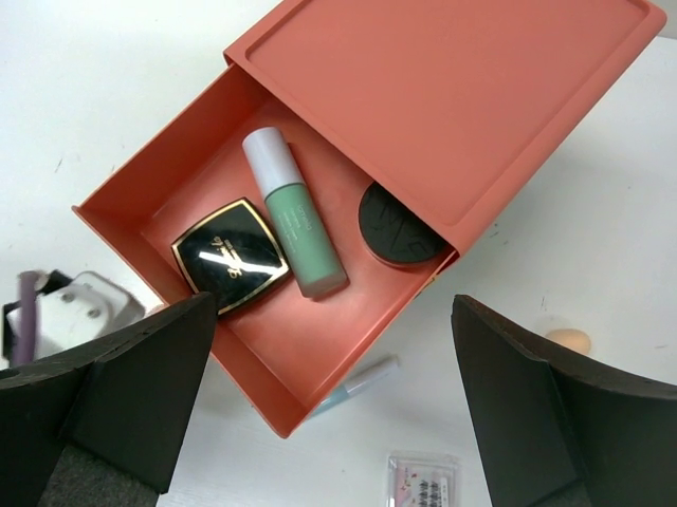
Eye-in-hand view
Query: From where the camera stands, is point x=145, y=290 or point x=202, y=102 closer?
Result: Point x=202, y=102
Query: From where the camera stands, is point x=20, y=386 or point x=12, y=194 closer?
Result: Point x=20, y=386
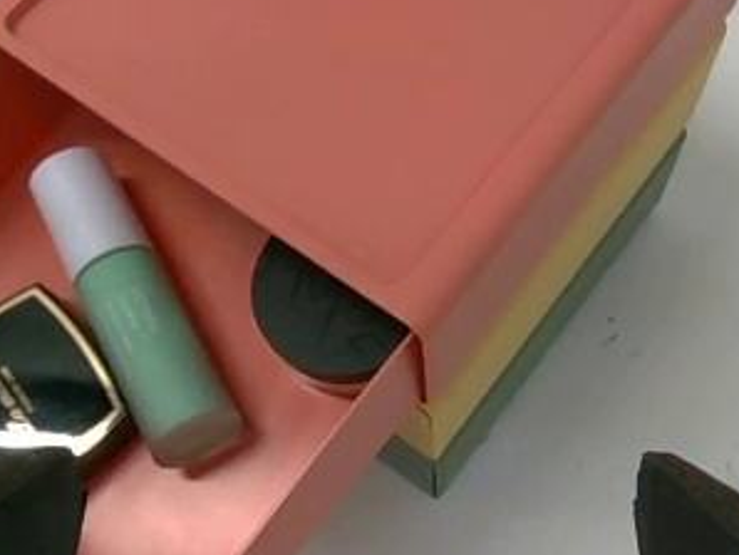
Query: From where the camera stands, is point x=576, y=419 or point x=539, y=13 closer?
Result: Point x=539, y=13
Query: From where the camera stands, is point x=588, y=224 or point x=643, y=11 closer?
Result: Point x=643, y=11
